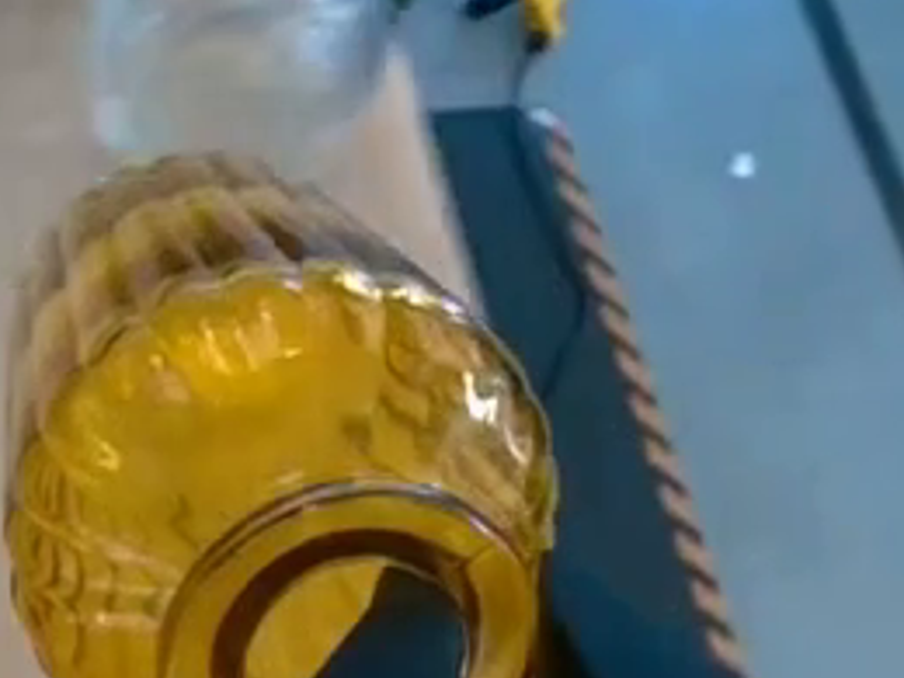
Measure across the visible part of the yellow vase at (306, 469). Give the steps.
Physical size ≈ 5.5 cm
Edge pixels: (12, 469), (551, 469)
Apparent size = 551 - 12 = 539 px
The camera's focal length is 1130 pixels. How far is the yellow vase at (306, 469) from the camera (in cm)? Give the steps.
Distance = focal length · physical size / apparent size = 1130 · 5.5 / 539 = 11.5 cm
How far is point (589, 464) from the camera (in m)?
1.43
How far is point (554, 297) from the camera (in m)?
1.50
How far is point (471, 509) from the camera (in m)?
0.10
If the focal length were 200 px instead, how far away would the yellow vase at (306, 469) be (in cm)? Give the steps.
Distance = focal length · physical size / apparent size = 200 · 5.5 / 539 = 2.0 cm
